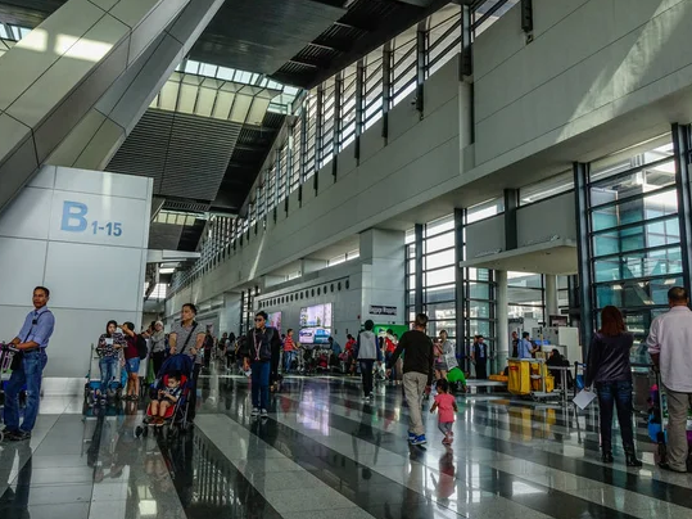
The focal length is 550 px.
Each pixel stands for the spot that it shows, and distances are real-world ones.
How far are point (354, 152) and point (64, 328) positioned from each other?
18227 millimetres

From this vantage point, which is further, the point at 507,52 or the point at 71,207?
the point at 507,52

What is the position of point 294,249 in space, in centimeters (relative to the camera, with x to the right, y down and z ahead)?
(-321, -60, 3471)

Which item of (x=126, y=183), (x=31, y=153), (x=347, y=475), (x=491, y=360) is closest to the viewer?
(x=347, y=475)

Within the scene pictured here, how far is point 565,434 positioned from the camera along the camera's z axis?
25.4 feet

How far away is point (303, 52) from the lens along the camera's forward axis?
2629 cm

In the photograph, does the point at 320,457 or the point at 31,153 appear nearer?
the point at 320,457

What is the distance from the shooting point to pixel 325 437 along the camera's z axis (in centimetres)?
711

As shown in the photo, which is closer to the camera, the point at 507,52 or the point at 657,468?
the point at 657,468

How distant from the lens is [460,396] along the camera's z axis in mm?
13348

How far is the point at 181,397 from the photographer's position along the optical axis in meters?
7.29

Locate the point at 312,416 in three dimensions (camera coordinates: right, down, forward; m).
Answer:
(-0.55, 2.60, 9.17)

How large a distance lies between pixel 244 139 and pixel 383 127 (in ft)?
62.2

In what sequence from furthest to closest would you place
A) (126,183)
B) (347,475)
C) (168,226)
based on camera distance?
(168,226) → (126,183) → (347,475)

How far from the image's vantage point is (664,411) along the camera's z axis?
6.23 metres

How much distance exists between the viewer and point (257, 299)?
4327 cm

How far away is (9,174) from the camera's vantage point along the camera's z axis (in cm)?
989

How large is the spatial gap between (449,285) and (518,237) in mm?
4068

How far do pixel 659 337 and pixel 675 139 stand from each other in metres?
9.49

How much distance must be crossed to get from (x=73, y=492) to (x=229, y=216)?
164 ft

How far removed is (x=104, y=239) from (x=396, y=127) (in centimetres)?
1467

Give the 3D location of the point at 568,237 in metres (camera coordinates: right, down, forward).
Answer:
(6.49, -0.66, 16.06)

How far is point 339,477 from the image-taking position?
4.95 meters
